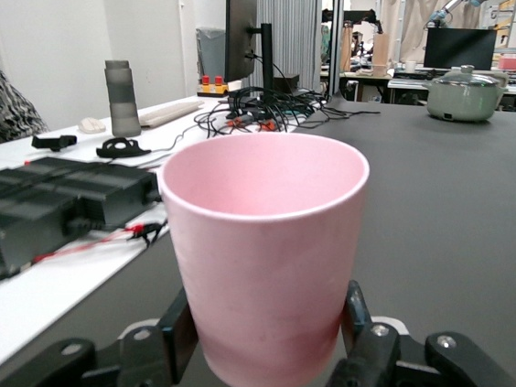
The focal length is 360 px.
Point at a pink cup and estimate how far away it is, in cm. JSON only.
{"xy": [264, 207], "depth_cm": 14.9}
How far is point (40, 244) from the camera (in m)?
0.44
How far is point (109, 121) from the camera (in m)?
1.18
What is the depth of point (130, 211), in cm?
54.2
